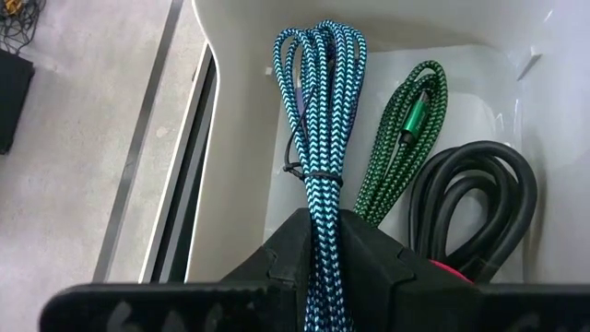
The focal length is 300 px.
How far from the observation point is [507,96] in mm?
142

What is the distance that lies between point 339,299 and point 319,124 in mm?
59

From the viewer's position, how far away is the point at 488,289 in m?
0.035

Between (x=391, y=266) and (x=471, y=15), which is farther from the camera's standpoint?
(x=471, y=15)

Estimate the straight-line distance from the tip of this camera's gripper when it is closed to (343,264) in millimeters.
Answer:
19

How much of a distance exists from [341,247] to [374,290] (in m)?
0.026

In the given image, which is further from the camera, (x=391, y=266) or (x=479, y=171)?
(x=479, y=171)

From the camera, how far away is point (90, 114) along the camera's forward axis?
144.0 centimetres

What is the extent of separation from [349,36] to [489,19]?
0.245 ft

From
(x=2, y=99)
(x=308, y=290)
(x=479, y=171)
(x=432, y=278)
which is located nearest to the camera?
(x=432, y=278)

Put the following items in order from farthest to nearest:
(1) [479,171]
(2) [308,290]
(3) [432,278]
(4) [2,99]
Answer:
(4) [2,99]
(1) [479,171]
(2) [308,290]
(3) [432,278]

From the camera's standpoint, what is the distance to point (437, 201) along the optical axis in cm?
12.9

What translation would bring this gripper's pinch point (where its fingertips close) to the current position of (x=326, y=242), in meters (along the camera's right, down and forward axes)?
(-0.001, 0.003, -0.017)

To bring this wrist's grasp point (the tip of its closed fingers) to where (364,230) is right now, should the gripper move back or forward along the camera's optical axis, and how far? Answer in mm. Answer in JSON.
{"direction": "back", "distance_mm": 24}

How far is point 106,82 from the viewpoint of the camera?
1440mm

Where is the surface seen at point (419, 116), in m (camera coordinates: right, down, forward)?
(0.056, -0.024, 0.136)

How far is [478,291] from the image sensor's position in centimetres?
3.6

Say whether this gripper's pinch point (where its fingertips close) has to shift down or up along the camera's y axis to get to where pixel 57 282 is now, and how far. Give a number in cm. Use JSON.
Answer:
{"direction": "down", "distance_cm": 48.5}

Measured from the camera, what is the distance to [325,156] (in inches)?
4.13

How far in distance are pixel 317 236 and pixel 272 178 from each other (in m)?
0.087

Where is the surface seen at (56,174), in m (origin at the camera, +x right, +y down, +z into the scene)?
(-1.186, 0.024, 1.452)

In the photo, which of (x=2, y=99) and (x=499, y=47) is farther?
(x=2, y=99)

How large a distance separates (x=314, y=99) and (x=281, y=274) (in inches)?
2.84

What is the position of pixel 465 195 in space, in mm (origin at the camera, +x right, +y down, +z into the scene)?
(80, 12, 141)

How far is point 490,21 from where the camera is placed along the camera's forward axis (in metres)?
0.139

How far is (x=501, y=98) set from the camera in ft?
0.470

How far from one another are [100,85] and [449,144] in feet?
5.630
